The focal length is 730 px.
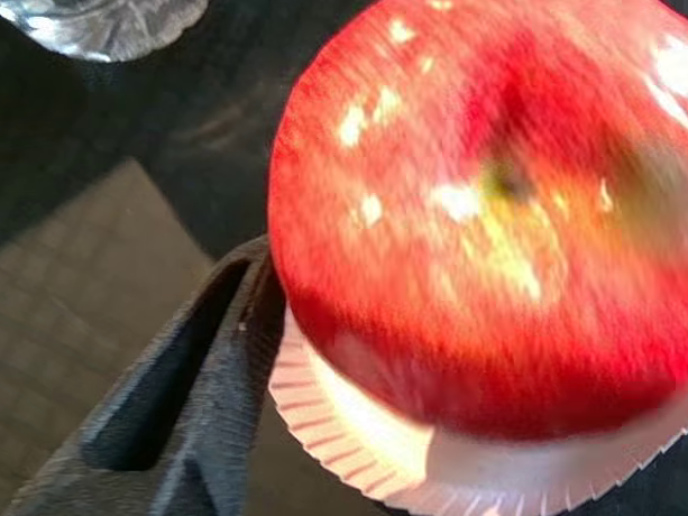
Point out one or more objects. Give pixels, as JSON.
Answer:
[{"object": "white fluted paper liner", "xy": [456, 476]}, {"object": "red apple", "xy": [519, 184]}]

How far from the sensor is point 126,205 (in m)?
0.202

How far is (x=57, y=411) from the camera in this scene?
19.3 centimetres

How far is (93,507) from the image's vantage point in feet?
0.248

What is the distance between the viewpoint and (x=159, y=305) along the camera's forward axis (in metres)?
0.190

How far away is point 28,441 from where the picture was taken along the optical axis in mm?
193
